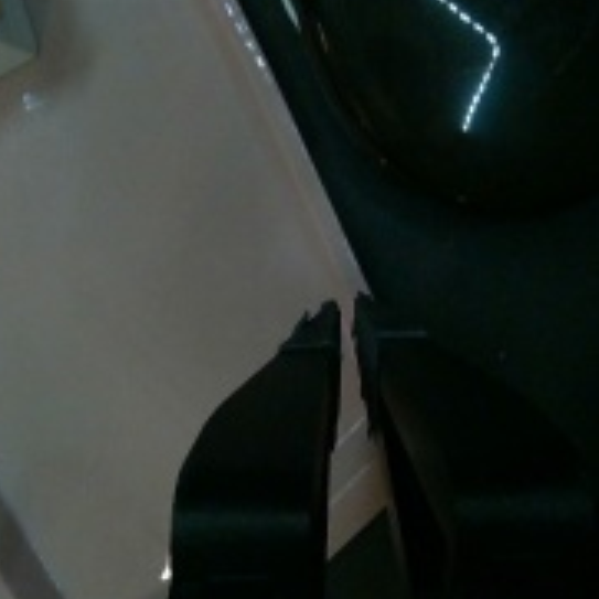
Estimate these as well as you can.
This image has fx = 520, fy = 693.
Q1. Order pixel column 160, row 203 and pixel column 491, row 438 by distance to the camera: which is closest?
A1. pixel column 491, row 438

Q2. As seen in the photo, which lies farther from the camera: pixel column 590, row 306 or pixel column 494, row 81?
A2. pixel column 590, row 306

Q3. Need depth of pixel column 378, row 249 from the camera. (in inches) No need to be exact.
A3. 6

